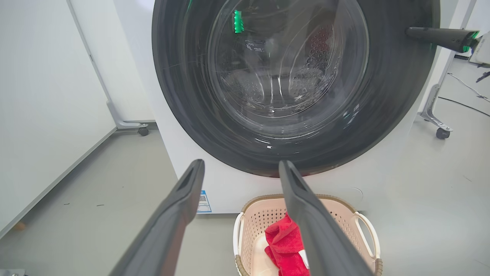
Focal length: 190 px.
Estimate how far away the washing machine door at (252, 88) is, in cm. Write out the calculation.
Real size ~ 45.6 cm
Edges: (161, 88), (421, 88)
Apparent size = 421 - 161 = 260 px
Depth = focal length * real size / apparent size = 190 * 45.6 / 260 = 33.3 cm
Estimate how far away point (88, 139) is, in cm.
95.5
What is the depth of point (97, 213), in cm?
63.3
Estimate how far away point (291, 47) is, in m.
0.354
